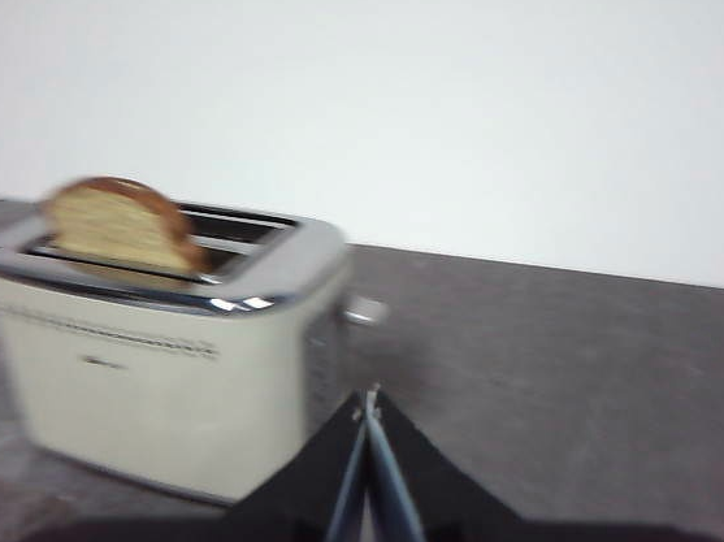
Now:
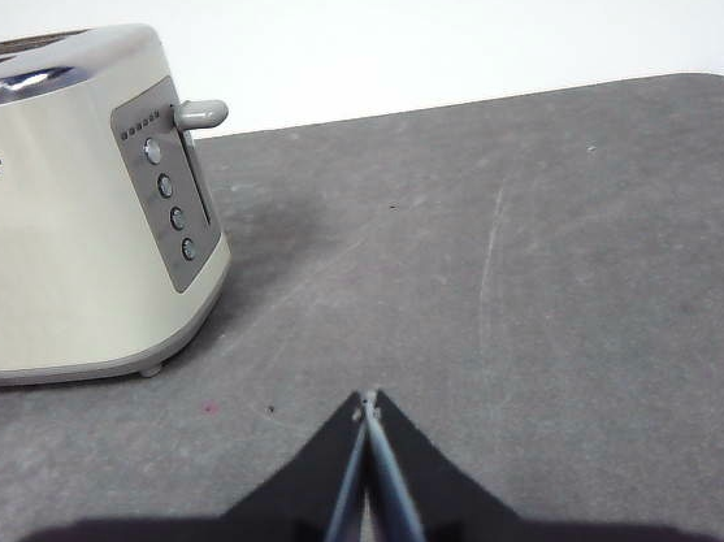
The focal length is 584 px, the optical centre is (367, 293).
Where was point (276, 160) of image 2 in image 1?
[399, 289]
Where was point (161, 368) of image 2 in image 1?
hidden
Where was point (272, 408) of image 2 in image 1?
out of view
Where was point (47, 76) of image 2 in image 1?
[266, 303]
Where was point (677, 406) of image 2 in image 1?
out of view
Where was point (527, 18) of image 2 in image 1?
[661, 216]
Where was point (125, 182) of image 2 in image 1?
[296, 374]
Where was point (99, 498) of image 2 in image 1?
out of view
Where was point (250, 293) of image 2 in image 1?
hidden
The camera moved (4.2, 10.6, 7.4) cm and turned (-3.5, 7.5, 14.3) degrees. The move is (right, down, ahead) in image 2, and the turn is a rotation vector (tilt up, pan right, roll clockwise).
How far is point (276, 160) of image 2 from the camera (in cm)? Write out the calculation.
In image 1: (399, 289)
Lens distortion: small
Without the rotation = (399, 289) rotated by (3.5, -7.5, -14.3) degrees = (317, 255)
Disparity in y = 255 - 160 = 95 px
Pixels from centre = 255 - 293 = -38 px
Depth = (focal length · move down - pixels from centre · move ahead) / disparity = (584 · 10.6 - (-38) · 7.4) / 95 = (6190.4 - (-281.2)) / 95 = 6471.6 / 95 = 68.1 cm
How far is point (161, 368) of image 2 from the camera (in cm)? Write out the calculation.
In image 1: hidden, so can't triangulate
Depth ≈ 37.3 cm
